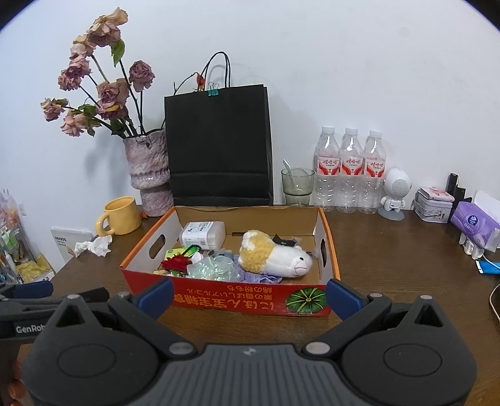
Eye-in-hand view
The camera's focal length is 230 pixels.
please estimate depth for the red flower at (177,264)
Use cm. Approximately 37.1 centimetres.
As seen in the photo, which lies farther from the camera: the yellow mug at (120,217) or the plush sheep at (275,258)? I'd go with the yellow mug.
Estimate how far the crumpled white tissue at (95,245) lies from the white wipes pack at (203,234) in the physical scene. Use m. I get 0.301 metres.
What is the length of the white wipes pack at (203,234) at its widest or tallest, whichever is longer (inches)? 3.7 inches or so.
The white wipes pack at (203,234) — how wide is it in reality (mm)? That'd be about 62 millimetres.
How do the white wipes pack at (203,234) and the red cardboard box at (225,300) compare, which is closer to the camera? It looks like the red cardboard box is nearer.
